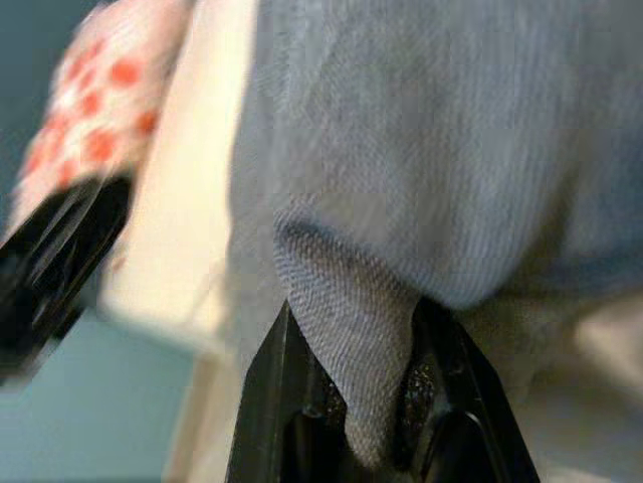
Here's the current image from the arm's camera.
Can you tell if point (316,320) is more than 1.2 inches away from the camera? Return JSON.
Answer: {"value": true}
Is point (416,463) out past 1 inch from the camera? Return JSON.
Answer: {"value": true}
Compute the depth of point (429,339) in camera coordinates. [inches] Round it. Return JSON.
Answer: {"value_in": 3}
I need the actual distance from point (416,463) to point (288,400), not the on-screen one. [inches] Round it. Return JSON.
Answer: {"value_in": 1}
